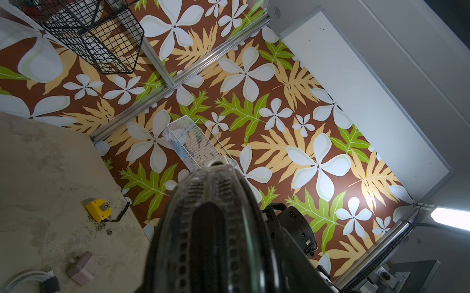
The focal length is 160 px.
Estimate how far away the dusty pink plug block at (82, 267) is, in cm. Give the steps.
Actual size ≈ 5.1 cm
Edge pixels: (76, 260), (92, 279)
Size in the image = √((92 - 76)² + (279 - 260)²) = 25 px
Depth = focal length · actual size / size in the image = 160 · 5.1 / 25 = 32.6 cm
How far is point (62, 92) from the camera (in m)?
0.489
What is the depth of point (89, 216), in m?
0.450
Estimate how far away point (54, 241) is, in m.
0.347
